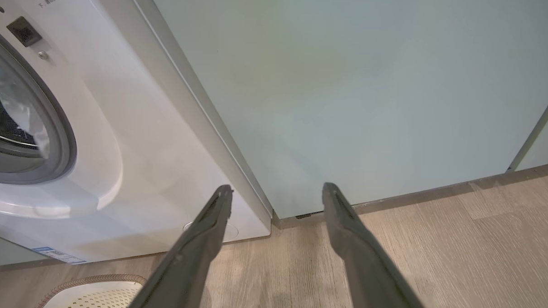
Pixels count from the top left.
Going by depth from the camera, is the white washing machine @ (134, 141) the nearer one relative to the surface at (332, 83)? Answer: No.
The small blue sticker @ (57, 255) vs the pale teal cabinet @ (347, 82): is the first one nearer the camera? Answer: No.
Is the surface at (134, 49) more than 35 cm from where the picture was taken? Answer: No.
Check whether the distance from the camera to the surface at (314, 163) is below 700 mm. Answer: Yes.
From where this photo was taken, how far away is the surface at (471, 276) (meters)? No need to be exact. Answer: The depth is 0.35 m.
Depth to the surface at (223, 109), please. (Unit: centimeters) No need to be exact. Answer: 24 cm or so.
